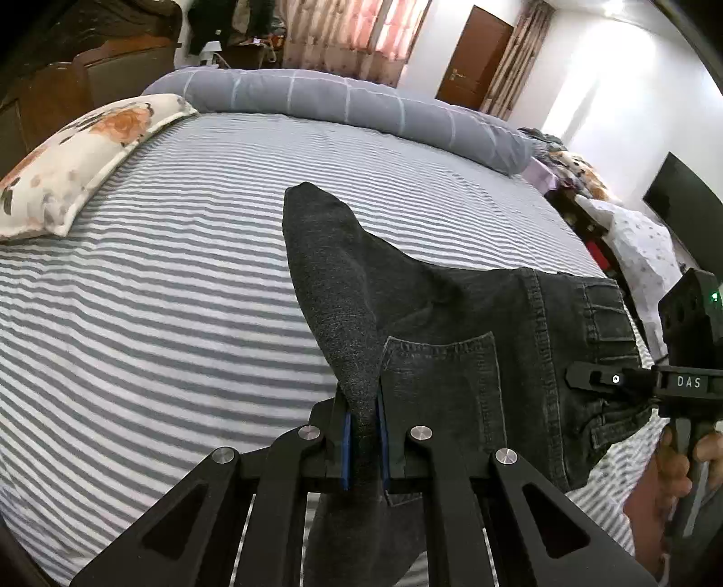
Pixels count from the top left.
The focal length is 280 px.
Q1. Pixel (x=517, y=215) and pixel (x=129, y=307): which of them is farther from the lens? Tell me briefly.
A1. Looks like pixel (x=517, y=215).

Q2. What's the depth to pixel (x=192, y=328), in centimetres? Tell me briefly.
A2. Close to 23.1 cm.

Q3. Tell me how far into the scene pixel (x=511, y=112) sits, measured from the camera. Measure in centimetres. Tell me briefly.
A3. I'd estimate 271.8 cm.

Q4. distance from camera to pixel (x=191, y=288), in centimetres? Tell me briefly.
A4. That's 25.6 cm.

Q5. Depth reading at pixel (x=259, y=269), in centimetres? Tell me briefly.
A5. Depth: 30.0 cm.

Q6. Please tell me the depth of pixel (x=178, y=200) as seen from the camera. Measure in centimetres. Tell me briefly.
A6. The camera is 33.5 cm from pixel (x=178, y=200).

